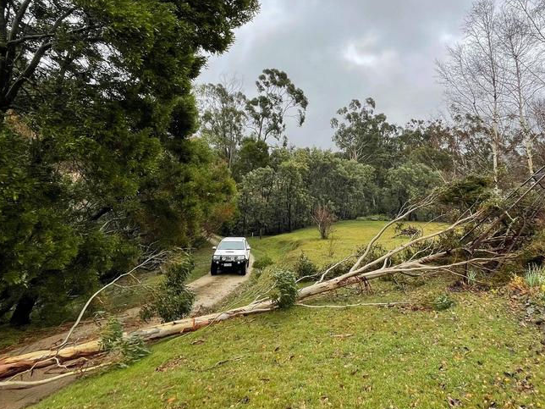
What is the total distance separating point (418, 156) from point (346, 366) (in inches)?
1337

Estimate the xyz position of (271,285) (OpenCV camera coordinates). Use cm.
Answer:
(12, 221, 939)

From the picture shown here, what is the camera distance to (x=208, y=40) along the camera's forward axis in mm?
8279

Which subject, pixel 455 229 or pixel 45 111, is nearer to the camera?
pixel 45 111

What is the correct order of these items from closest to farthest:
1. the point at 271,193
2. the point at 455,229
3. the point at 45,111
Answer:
the point at 45,111 → the point at 455,229 → the point at 271,193

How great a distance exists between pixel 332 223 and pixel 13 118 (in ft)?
61.3

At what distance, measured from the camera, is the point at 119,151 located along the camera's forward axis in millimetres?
7650

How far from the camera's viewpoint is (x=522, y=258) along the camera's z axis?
22.8ft

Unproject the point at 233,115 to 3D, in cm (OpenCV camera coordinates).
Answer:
(-375, -967, 3440)

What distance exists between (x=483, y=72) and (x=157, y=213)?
1444 cm

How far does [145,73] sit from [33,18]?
359 cm

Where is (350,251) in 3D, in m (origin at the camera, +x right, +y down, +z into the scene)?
(3.86, 2.13, 14.87)

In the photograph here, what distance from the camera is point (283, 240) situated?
927 inches

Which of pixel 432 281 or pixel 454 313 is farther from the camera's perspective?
pixel 432 281

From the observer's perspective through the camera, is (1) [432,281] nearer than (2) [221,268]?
Yes

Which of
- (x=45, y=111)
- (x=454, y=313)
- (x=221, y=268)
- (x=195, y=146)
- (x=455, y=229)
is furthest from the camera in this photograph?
(x=221, y=268)

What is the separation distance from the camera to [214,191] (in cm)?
1135

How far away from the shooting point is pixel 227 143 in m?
34.2

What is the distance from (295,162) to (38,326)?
65.6 ft

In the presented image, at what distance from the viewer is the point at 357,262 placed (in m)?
8.59

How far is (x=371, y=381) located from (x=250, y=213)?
2458 centimetres

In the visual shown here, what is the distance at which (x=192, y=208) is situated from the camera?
10.7 meters

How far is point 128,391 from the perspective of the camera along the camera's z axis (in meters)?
4.87
